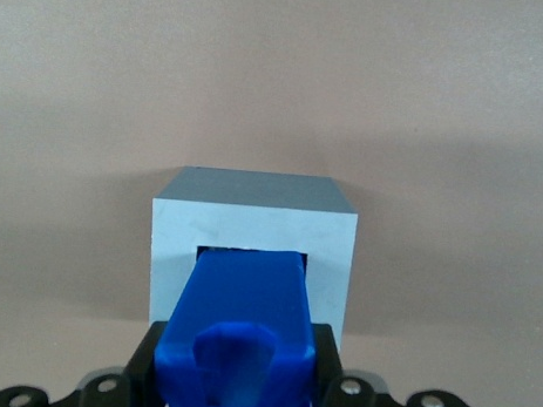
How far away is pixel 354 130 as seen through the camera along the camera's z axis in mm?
267

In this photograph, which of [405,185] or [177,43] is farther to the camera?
[405,185]

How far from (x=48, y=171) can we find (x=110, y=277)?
0.247 feet

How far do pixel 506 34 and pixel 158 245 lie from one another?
0.739 feet

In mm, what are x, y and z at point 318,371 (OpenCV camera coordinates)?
(12, 44, 119)

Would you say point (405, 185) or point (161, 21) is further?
point (405, 185)

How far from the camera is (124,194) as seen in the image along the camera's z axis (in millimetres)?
275

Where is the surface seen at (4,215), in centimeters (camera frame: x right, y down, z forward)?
(-16.4, 0.7, 27.7)

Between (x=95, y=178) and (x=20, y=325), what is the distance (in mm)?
113

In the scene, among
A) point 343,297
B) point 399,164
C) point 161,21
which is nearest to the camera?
point 343,297

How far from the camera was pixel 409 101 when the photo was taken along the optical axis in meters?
0.26

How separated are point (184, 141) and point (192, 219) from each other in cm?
8.4

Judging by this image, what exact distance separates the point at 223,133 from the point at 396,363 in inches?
7.60

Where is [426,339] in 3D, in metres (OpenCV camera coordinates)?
(0.104, 0.091, 0.306)

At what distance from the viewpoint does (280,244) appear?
201mm

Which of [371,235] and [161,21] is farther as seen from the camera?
[371,235]

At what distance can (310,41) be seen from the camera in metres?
0.25

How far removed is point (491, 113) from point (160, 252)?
207 mm

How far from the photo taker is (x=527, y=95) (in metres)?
0.26

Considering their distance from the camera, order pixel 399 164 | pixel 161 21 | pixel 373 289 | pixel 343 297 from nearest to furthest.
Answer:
pixel 343 297
pixel 161 21
pixel 399 164
pixel 373 289

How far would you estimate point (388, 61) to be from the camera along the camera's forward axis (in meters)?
0.26

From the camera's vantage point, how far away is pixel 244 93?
10.24 inches

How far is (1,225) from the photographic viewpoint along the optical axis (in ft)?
0.92
